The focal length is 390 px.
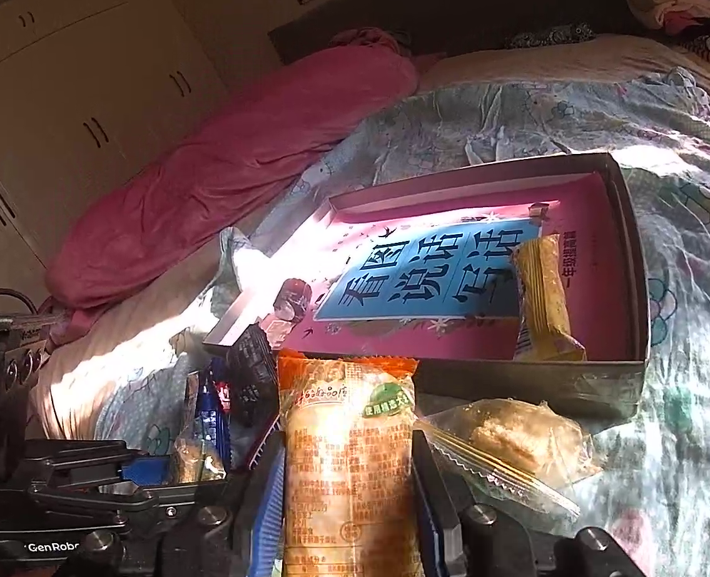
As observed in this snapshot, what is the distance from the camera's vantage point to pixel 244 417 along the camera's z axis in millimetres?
224

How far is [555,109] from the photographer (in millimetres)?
455

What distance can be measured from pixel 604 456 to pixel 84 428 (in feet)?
1.748

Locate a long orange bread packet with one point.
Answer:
(353, 505)

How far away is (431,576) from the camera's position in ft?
0.202

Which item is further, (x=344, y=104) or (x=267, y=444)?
(x=344, y=104)

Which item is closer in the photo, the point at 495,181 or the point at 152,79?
the point at 495,181

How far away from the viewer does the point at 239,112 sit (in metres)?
0.800

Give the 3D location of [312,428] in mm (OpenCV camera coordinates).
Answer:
(-12, 41, 107)

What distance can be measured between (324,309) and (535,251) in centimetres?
17.0

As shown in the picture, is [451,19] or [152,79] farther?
[152,79]

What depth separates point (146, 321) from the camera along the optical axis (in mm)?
511

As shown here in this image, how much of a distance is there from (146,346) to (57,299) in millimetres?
469

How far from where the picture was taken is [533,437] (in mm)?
124

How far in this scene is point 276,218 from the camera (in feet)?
1.837

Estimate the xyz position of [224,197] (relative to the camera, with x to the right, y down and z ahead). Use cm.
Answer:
(-25.1, -18.3, 70.9)

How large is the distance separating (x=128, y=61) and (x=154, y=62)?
21.2 centimetres

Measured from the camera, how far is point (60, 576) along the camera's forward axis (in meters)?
0.043
